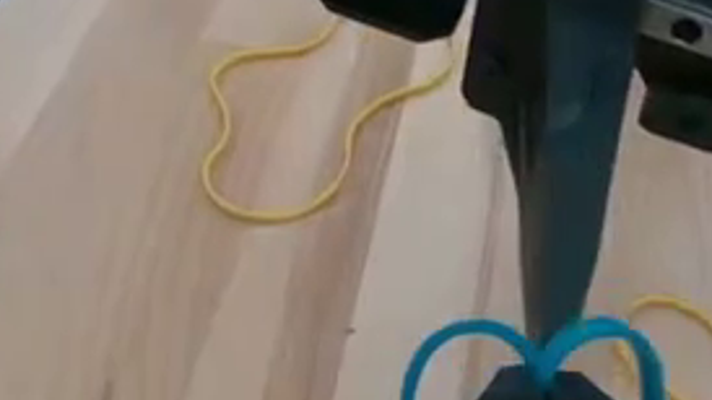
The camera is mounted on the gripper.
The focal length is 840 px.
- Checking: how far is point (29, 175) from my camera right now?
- ~33.7 centimetres
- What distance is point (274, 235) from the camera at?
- ~32.2 centimetres
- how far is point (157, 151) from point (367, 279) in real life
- ~10.1 centimetres
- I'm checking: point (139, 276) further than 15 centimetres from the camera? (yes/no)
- yes
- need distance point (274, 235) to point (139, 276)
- ~5.0 centimetres
